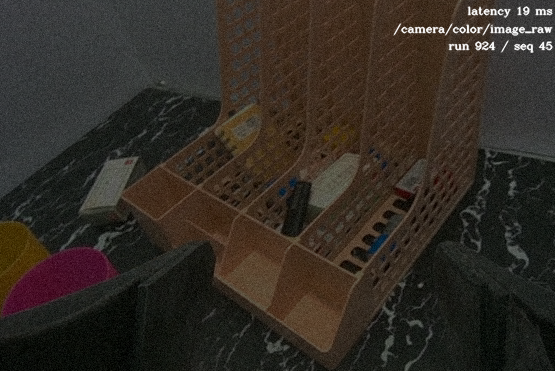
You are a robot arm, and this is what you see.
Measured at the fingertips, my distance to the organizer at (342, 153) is 0.448 m.
